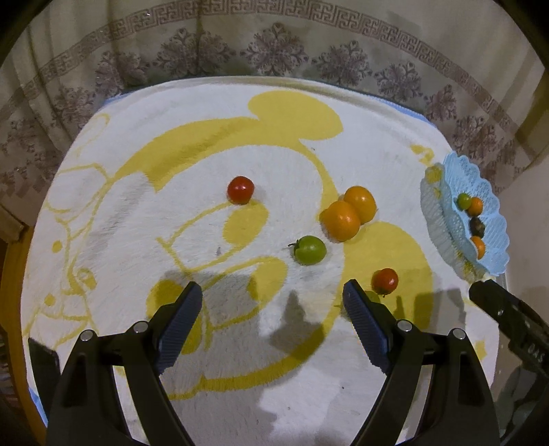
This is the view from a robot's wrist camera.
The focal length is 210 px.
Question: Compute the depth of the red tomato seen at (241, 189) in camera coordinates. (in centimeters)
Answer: roughly 21.2 cm

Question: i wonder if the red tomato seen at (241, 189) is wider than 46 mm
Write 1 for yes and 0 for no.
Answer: 0

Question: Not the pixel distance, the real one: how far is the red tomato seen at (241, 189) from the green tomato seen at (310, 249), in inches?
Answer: roughly 3.6 in

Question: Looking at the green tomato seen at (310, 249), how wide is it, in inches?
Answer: roughly 1.3 in

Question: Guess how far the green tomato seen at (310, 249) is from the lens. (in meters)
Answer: roughly 0.194 m

